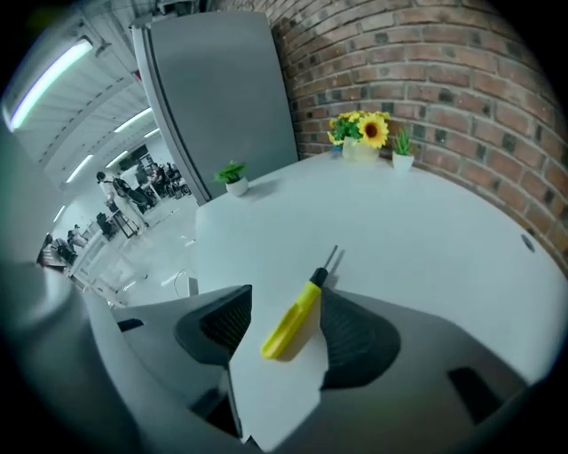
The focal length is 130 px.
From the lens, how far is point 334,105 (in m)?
0.40

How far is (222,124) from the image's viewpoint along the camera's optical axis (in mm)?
406

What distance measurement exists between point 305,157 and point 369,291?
749 millimetres

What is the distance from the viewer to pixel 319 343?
0.10 metres

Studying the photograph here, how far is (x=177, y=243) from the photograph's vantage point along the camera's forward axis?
60.13 inches

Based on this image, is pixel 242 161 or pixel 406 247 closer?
pixel 406 247

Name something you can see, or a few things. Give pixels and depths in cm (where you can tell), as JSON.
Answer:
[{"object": "screwdriver", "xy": [294, 318], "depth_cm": 10.8}, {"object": "white table", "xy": [427, 230]}]

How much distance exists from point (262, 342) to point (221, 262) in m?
0.13

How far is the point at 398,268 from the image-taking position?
127 mm

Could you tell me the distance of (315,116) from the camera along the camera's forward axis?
0.50 metres

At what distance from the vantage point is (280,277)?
0.16 metres

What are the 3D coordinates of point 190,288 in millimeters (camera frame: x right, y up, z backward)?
(-329, -219, -380)

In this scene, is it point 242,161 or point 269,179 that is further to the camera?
point 242,161

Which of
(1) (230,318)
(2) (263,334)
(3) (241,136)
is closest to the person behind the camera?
(1) (230,318)

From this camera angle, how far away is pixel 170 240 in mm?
1609

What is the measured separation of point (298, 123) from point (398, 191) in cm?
61.9

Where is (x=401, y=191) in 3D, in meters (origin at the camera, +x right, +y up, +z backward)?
(0.245, 0.071, -0.226)

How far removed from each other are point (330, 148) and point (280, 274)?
0.60 metres
